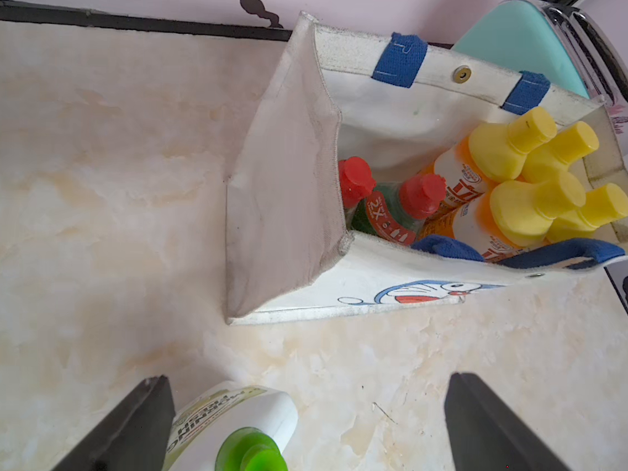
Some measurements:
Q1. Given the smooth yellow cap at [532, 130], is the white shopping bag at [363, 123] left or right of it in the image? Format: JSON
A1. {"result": "left"}

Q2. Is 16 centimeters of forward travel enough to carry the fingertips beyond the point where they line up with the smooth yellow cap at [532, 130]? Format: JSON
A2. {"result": false}

